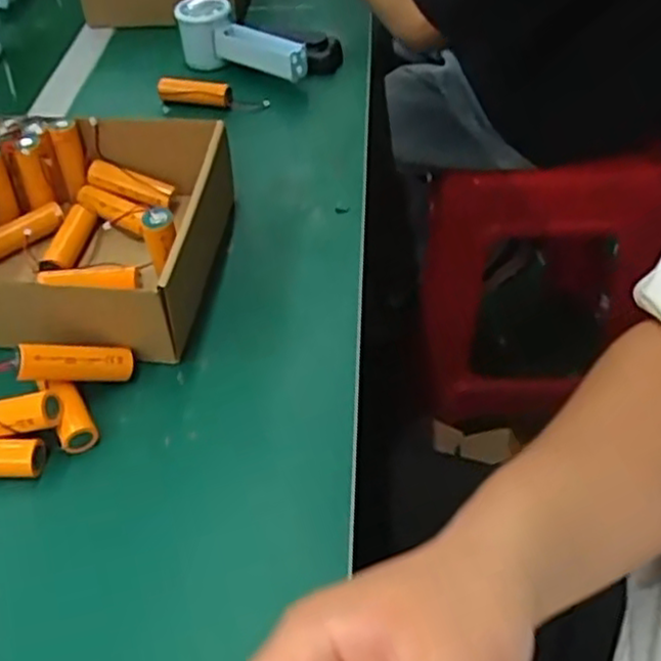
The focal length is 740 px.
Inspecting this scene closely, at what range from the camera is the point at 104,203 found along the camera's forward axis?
57.8 centimetres

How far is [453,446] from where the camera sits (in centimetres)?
113.1

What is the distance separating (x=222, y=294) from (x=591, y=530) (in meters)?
0.295

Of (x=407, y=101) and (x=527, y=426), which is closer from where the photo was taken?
(x=407, y=101)

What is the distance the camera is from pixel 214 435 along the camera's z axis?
452mm

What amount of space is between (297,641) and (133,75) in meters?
0.698

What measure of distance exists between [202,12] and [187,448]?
479 millimetres

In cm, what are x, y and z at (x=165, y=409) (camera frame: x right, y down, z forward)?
(-10.4, 5.0, 46.3)

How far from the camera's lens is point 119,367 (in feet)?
1.528

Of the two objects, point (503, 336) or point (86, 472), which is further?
point (503, 336)

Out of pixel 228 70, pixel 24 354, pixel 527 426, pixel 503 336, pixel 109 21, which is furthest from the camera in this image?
pixel 503 336

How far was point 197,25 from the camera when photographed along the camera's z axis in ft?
2.368

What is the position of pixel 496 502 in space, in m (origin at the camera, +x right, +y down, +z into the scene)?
(0.073, 0.076, 0.339)

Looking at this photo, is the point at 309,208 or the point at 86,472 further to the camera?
the point at 309,208

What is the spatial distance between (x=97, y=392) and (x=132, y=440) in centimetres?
4.3

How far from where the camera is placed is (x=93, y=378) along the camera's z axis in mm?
461

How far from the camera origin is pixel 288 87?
0.718m

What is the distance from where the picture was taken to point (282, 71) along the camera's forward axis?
0.715 metres

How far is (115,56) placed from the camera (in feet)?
2.713

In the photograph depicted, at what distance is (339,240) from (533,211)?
18.97 inches

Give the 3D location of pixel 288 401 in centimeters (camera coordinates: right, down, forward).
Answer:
(-2.7, 4.4, 46.7)

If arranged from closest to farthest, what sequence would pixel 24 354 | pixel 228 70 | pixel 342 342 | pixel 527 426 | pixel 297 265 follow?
pixel 24 354 → pixel 342 342 → pixel 297 265 → pixel 228 70 → pixel 527 426

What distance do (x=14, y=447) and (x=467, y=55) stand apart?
583mm
